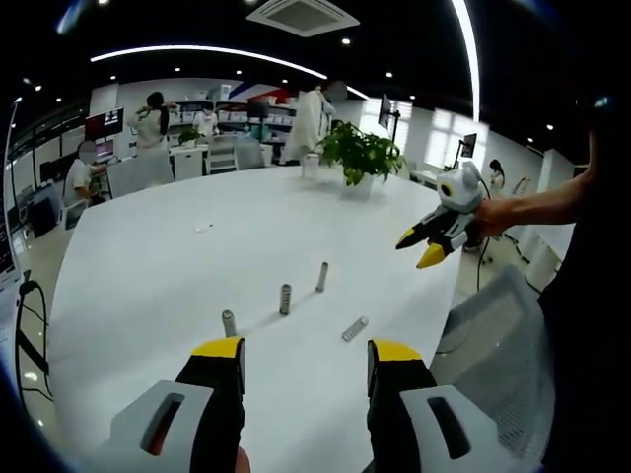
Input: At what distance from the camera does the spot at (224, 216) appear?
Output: 58.1 cm
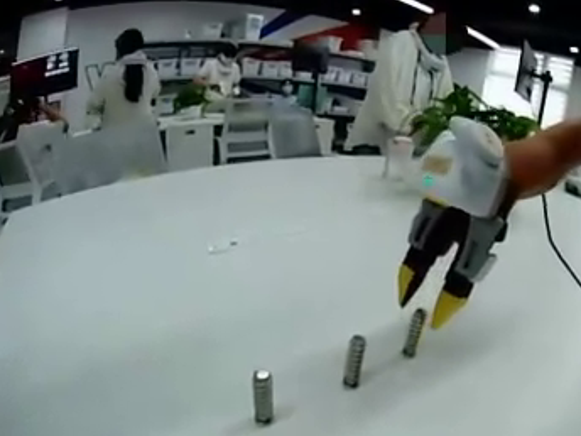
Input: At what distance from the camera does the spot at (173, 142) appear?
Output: 284.3 cm
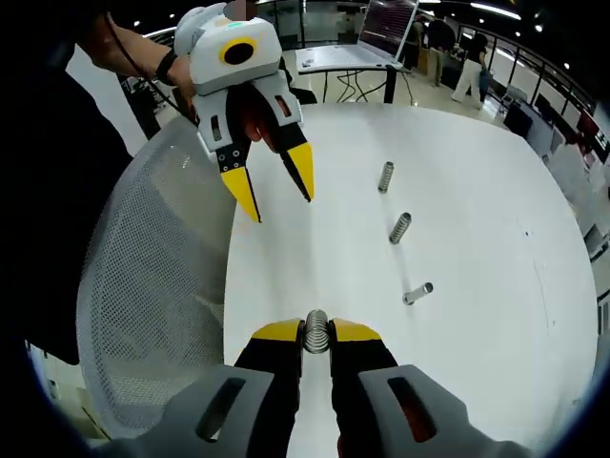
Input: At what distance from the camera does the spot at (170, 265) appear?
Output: 23.6 cm
